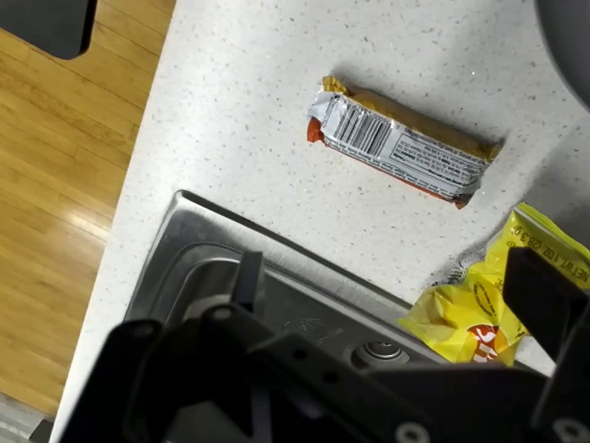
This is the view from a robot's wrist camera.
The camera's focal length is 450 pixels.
Input: Has the crumpled yellow snack bag located at (492,295) got more than 10 cm of space between it and the camera?
Output: Yes.
Input: Has the silver-and-orange wrapped bar located at (404,145) got more than 60 cm of space between it and the camera?
Output: No.
Input: Has the surface at (361,141) got more than 20 cm of space between it and the camera?
Output: Yes.
